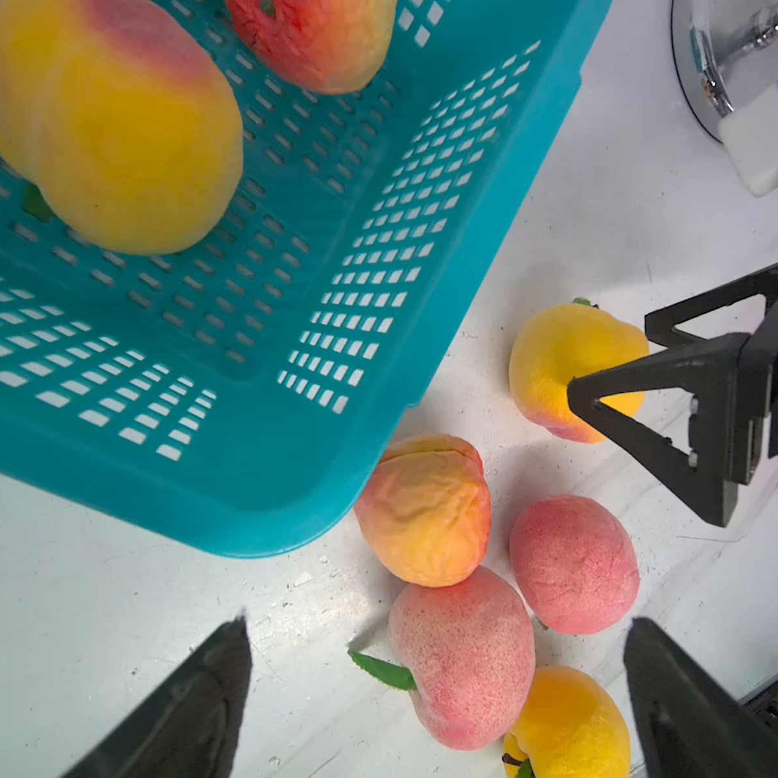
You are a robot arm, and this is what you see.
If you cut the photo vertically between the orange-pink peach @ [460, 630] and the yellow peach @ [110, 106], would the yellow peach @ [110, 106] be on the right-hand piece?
no
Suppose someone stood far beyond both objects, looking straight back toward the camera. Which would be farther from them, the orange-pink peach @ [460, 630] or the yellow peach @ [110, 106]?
the yellow peach
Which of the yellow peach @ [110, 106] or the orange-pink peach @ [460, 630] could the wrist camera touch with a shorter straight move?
the yellow peach
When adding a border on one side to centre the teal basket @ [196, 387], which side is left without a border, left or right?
right
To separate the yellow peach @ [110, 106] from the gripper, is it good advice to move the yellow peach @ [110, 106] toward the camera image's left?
yes
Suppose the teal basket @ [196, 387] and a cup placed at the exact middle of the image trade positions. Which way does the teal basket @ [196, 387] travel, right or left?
right
